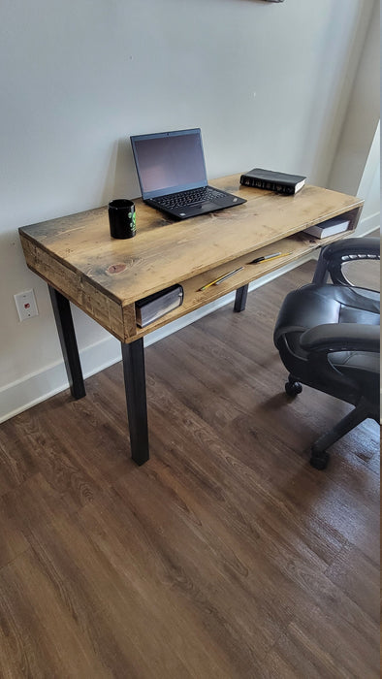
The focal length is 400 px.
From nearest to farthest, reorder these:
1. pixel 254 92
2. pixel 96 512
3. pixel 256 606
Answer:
pixel 256 606, pixel 96 512, pixel 254 92

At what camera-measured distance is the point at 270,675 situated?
3.07ft

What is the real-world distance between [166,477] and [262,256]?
83cm

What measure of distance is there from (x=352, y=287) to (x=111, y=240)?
3.07 ft

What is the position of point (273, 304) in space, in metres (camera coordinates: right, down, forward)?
(0.48, -0.20, 2.28)

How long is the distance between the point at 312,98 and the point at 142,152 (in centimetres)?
120

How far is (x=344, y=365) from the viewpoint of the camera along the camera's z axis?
1160mm

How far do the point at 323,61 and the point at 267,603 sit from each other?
2.30 meters

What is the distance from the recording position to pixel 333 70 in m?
2.04

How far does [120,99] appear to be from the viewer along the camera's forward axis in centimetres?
129

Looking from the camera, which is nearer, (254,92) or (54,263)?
(54,263)

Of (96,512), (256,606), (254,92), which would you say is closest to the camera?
(256,606)

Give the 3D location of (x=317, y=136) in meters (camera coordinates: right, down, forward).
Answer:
(0.71, -1.14, 2.23)

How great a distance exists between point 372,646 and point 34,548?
936 millimetres

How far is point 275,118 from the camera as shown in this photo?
1.90 meters

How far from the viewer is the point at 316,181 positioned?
245 cm

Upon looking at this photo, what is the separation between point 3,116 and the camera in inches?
41.8

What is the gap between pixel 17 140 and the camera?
43.8 inches

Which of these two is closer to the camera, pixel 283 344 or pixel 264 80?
pixel 283 344

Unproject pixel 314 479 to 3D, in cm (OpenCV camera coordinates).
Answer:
(43, 48, 136)

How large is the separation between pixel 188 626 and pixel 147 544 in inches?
9.3

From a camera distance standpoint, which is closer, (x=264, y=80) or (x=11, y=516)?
(x=11, y=516)

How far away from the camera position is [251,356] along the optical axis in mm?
1895
